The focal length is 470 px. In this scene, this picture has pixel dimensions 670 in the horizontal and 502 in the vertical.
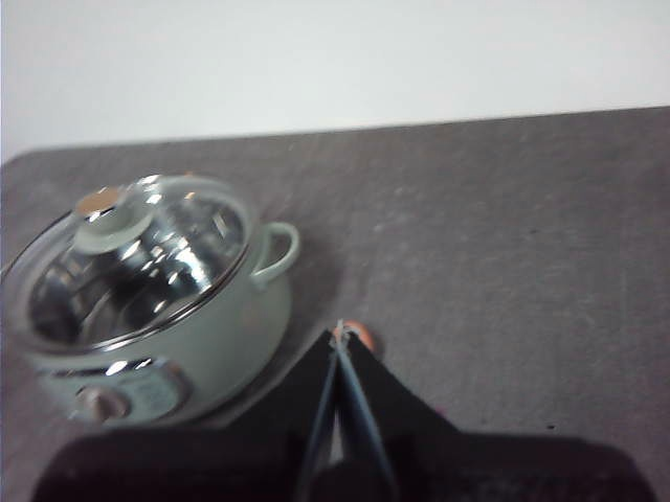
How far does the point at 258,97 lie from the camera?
0.802 metres

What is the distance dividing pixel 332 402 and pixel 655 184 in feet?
1.962

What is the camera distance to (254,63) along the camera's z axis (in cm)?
76.2

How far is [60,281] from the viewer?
444 mm

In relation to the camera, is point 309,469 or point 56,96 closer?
point 309,469

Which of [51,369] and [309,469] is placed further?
[51,369]

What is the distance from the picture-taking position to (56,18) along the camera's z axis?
77.9cm

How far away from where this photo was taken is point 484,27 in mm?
654

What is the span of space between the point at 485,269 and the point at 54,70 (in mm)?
824

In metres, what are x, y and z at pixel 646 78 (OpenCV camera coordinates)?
(0.420, -0.237, 0.655)

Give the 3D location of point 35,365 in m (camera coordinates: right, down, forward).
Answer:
(-0.241, 0.091, 0.370)

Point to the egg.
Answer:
[363,335]

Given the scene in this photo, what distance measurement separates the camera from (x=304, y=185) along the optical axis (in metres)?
0.702

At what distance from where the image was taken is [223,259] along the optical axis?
1.678 feet

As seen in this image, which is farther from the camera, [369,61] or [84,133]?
[84,133]

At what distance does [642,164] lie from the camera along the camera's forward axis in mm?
595

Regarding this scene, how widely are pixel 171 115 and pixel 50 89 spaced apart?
23.4 cm

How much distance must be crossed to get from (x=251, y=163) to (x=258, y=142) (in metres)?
0.068
